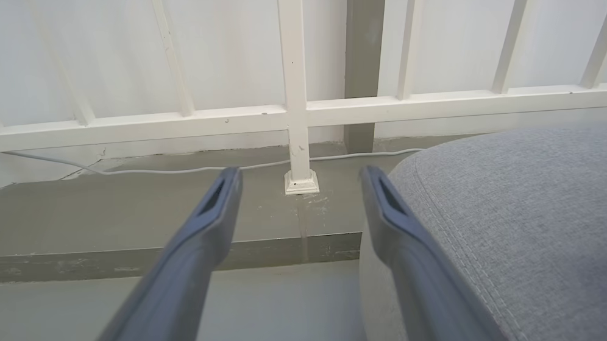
measured depth of the surface at (300, 249): 0.555 metres.
the sofa seat at pixel (541, 237) depth from viewpoint: 0.186 metres.
camera range to the white railing at pixel (291, 54): 0.492 metres.
